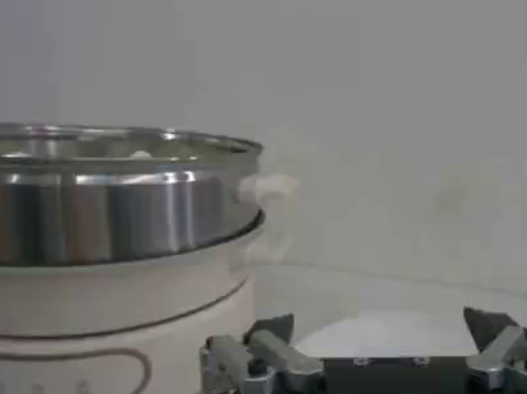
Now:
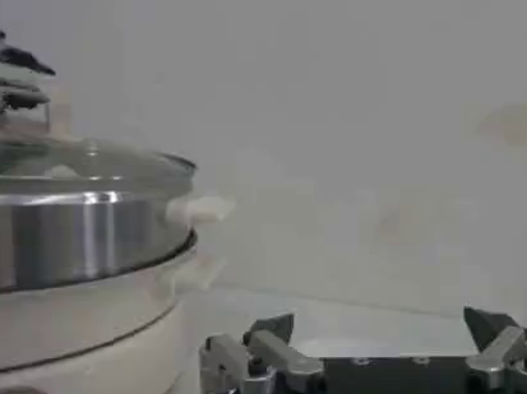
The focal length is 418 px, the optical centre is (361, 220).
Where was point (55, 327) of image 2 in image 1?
[146, 295]
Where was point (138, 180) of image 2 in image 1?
[211, 160]
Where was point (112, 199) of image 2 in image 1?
[190, 178]
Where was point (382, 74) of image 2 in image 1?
[436, 45]
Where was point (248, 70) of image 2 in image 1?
[302, 50]
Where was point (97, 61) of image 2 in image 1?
[162, 51]
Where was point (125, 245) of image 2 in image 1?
[202, 221]
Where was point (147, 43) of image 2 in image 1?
[206, 30]
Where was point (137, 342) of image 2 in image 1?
[215, 311]
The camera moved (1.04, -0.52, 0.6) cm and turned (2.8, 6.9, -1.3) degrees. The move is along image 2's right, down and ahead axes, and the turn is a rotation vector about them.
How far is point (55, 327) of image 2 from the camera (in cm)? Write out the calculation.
Match in image 1: (146, 295)
Lens distortion: too large to triangulate
Depth by eye ≈ 28.5 cm
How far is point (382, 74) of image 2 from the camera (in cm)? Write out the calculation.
Match in image 1: (436, 45)
Lens distortion: small
Corrected for the turn = (436, 45) rotated by (-2.8, -6.9, 1.3) degrees = (388, 72)
Disparity in x = 388 - 382 = 6 px, too small to triangulate
Depth by eye ≈ 61.1 cm
